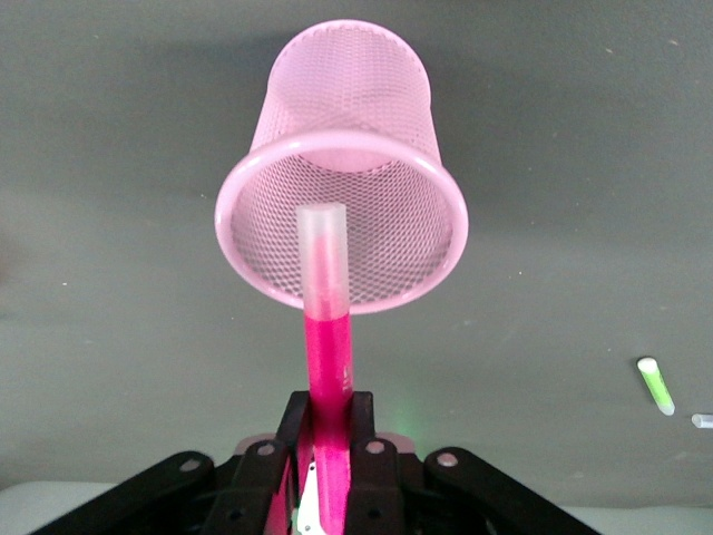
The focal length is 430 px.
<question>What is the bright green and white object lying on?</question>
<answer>The grey surface</answer>
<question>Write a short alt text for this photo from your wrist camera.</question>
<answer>A black robot gripper holds a bright pink marker in front of a pink mesh cup on a grey surface.</answer>
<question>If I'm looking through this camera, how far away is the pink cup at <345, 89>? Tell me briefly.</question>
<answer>About 15.2 cm from the camera.</answer>
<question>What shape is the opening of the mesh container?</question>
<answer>Round</answer>
